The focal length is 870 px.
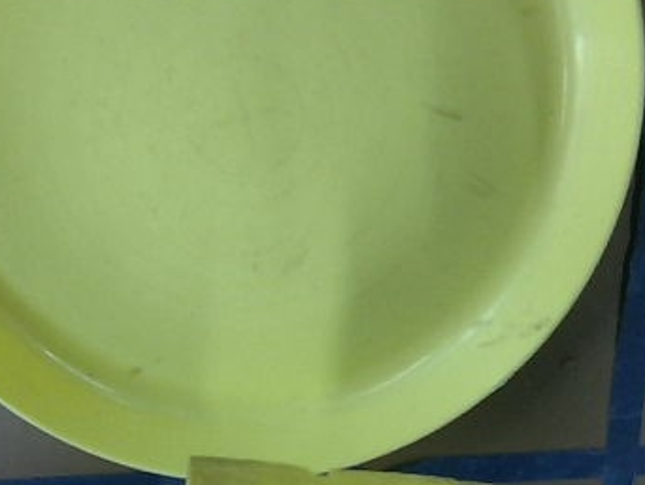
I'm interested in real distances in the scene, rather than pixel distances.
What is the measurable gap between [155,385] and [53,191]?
0.195 feet

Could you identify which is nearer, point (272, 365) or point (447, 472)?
point (272, 365)

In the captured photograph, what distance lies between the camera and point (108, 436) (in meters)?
0.231

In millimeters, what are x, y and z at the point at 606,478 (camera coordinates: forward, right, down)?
(264, 86, 72)

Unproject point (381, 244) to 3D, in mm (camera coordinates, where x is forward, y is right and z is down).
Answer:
(232, 16, 1)

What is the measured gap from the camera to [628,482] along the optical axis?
26.5cm

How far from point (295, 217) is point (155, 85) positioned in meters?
0.048

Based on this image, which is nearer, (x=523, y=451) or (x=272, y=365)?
(x=272, y=365)

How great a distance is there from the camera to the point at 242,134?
221mm

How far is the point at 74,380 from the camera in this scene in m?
0.233

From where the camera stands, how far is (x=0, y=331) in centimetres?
22.5

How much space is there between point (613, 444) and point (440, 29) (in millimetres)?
134

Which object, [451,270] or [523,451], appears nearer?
[451,270]

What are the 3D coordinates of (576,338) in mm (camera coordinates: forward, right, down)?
(249, 72, 27)

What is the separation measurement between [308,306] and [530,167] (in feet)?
0.223

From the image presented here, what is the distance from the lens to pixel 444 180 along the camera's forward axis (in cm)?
22.8

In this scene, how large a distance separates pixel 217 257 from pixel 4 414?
79 mm

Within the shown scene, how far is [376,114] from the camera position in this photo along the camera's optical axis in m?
0.222

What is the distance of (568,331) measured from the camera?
24.9 cm

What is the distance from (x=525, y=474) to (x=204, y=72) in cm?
15.0

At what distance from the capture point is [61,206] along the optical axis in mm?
223
